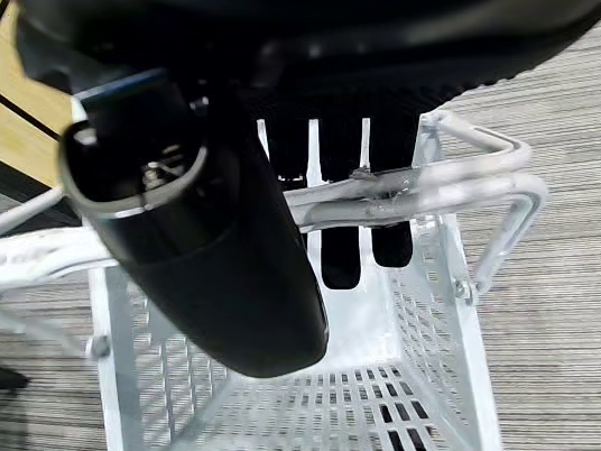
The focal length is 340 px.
Depth reading at pixel x=114, y=337 in inches?
9.4 inches
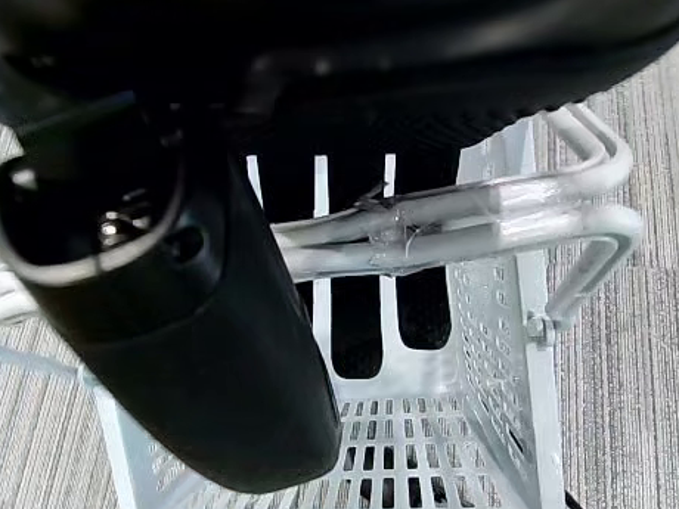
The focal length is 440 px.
Depth reading at pixel x=9, y=483 in inches?
25.5 inches
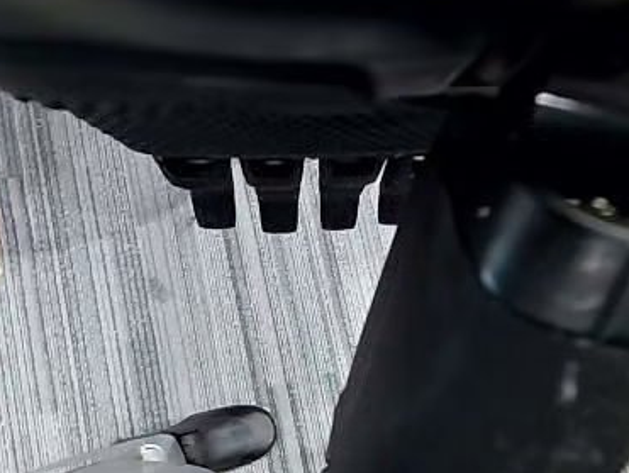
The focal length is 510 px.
Depth reading at pixel x=134, y=285 in inches?
23.8 inches
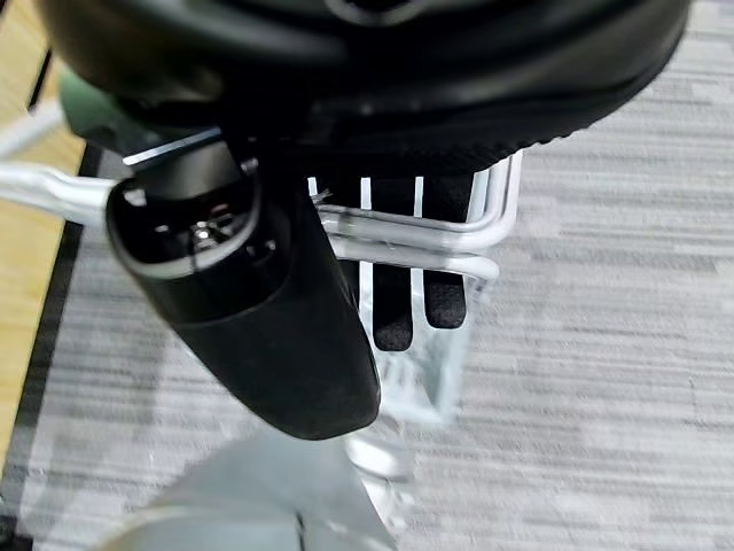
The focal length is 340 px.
Depth reading at pixel x=60, y=418 in inches?
24.6 inches
